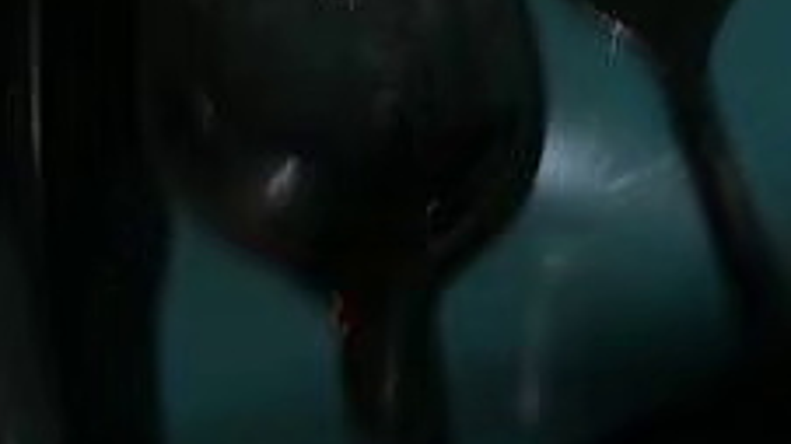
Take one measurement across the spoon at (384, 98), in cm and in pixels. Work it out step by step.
True span ≈ 3.7 cm
Opposite edges: (184, 198), (526, 28)
Apparent span = √((526 − 184)² + (198 − 28)²) = 382 px
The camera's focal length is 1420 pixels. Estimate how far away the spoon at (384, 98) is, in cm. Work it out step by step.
Distance = focal length × true span / apparent span = 1420 × 3.7 / 382 = 13.8 cm
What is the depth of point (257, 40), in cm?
13.8
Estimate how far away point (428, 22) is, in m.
0.139
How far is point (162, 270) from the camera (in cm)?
14.5
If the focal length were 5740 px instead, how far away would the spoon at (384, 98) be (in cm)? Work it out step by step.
Distance = focal length × true span / apparent span = 5740 × 3.7 / 382 = 55.6 cm
